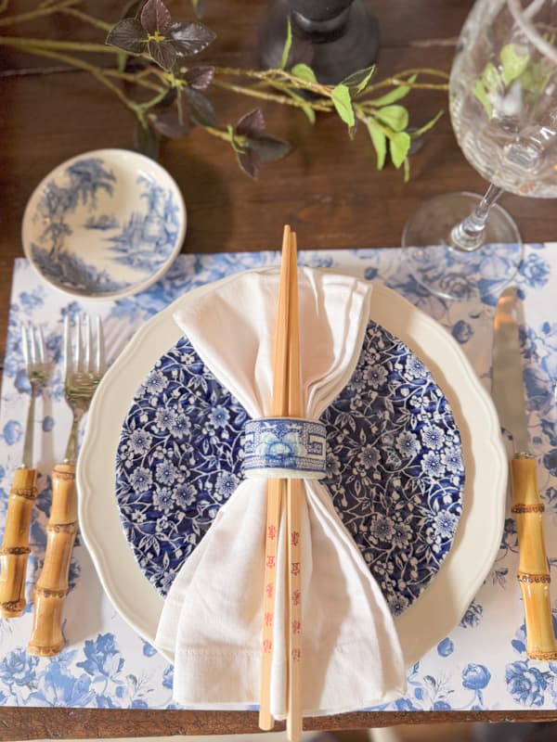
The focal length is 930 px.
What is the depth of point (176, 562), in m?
0.538
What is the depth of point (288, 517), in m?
0.509
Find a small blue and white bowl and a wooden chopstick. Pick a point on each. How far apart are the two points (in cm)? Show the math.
Small blue and white bowl: at (104, 223), depth ≈ 66.0 cm
Wooden chopstick: at (274, 488), depth ≈ 51.3 cm
Gap in the image plane ≈ 20.8 cm
Depth gap = 66.0 − 51.3 = 14.7 cm
Straight-line distance = √(gap in the image plane² + depth gap²) = √(20.8² + 14.7²) = 25.5 cm
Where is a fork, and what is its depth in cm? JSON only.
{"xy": [66, 491], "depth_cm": 57.7}
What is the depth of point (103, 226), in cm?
66.0
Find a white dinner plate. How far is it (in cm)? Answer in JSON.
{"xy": [467, 421], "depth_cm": 55.9}
